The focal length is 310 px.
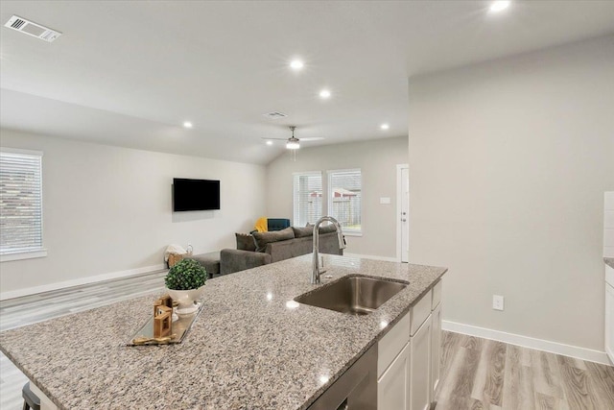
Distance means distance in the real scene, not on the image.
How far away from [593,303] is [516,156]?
1377 mm

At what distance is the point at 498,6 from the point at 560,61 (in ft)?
3.47

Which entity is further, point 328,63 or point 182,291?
point 328,63

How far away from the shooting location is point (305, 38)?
2.53 m

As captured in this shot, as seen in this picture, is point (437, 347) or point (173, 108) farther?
point (173, 108)

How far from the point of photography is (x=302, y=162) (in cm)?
789

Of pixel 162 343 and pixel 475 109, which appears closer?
pixel 162 343

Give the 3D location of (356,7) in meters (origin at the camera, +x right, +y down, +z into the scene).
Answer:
(0.34, -1.35, 2.11)

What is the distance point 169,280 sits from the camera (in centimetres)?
124

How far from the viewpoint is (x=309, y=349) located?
100cm

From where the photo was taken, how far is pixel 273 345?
1.03 metres

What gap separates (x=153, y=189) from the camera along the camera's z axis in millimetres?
6070

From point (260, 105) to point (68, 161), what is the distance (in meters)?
3.28

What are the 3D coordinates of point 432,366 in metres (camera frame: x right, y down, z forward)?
(0.78, 1.00, 1.92)

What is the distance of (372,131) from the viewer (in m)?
6.00

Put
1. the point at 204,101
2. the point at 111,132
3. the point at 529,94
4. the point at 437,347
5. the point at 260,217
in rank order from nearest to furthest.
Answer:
1. the point at 437,347
2. the point at 529,94
3. the point at 204,101
4. the point at 111,132
5. the point at 260,217

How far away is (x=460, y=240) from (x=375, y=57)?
1.97 metres

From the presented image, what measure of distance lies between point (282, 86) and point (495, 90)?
221 cm

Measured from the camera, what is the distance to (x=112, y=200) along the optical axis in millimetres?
5441

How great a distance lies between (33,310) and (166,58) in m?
3.63

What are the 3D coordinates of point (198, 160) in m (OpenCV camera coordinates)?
(-2.44, -0.99, 6.91)

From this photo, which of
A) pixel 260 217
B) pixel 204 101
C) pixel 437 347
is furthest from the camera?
pixel 260 217

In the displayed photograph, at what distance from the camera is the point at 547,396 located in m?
2.13
